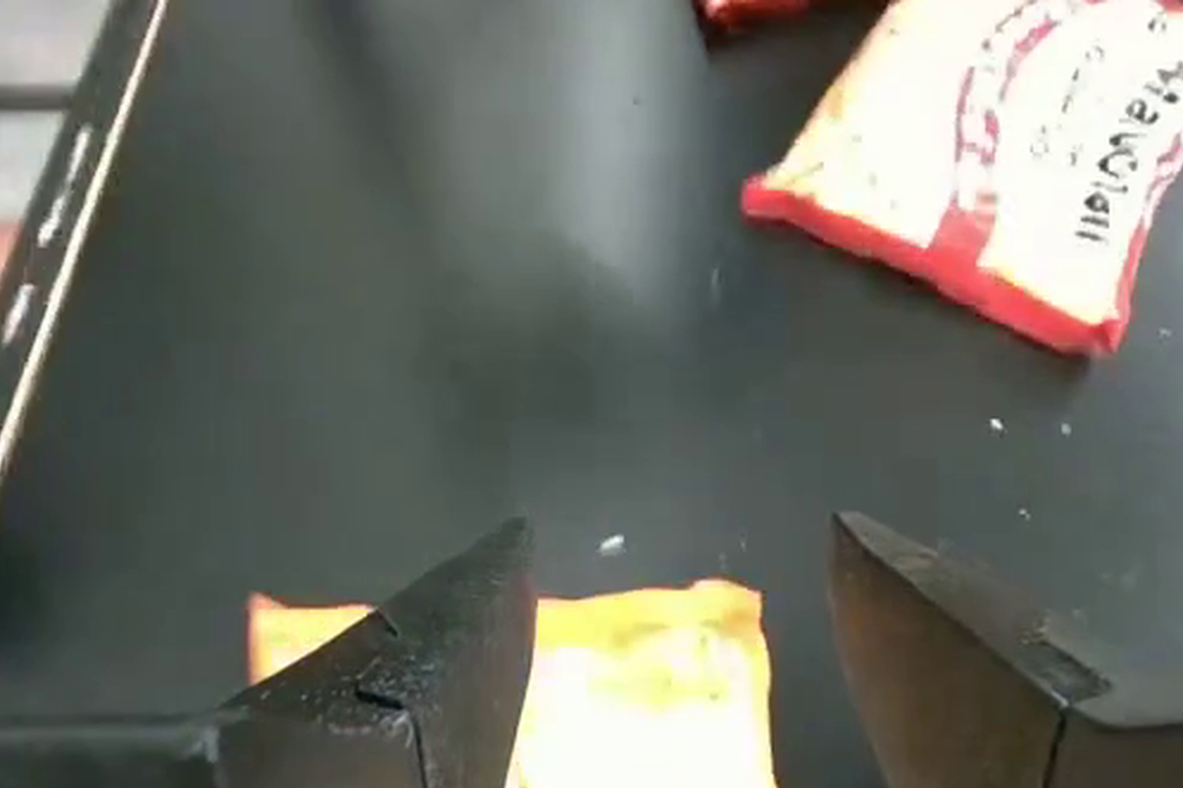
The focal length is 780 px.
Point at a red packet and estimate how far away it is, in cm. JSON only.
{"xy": [979, 167], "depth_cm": 23.8}
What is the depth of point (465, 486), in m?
0.226
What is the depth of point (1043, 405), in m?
0.230
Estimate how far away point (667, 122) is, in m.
0.283
